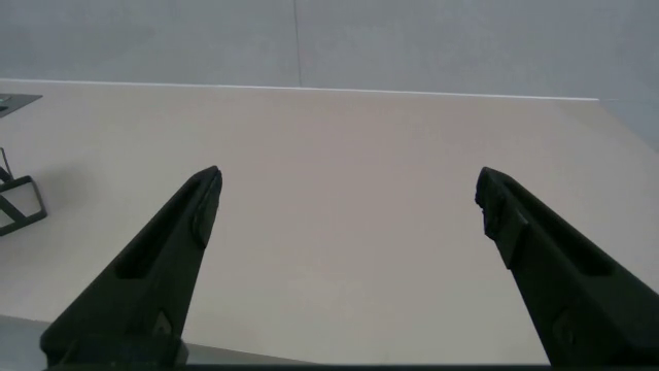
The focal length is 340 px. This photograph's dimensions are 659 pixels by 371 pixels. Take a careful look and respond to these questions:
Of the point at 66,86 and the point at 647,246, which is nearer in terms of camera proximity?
the point at 647,246

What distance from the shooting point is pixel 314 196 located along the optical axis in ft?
1.410

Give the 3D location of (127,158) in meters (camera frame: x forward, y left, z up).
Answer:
(0.501, 0.296, 0.040)

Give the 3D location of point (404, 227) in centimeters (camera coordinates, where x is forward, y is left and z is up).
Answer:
(38.8, -9.1, -4.9)

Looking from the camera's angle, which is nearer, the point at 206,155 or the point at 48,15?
the point at 206,155

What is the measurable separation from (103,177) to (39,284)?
171 mm

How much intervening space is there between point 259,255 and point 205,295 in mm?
66

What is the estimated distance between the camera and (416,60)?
0.625 meters

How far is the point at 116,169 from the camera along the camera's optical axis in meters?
0.478

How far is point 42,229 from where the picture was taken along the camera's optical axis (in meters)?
0.396

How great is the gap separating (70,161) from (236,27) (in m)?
0.368

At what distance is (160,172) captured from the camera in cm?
47.2

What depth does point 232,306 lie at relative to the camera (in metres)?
0.318

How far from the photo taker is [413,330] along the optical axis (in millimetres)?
299

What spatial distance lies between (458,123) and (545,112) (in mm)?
166

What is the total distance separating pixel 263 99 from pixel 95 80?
441 mm

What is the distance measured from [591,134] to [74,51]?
102.5cm

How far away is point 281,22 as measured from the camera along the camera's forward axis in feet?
2.040

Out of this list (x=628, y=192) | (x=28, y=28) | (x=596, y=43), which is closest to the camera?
(x=628, y=192)

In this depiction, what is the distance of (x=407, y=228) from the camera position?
1.270 feet

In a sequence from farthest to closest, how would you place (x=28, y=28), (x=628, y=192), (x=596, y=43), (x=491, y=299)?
(x=28, y=28) > (x=596, y=43) > (x=628, y=192) > (x=491, y=299)

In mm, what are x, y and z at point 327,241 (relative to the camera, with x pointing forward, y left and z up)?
(374, -2, -63)

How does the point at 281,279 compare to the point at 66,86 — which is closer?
the point at 281,279
